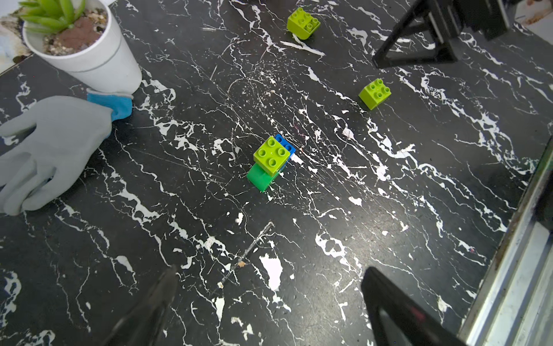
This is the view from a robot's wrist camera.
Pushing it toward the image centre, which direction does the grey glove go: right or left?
Right.
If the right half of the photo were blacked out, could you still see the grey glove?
Yes.
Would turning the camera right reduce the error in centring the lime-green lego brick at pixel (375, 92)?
Yes.
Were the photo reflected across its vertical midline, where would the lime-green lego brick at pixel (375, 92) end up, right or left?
Left.
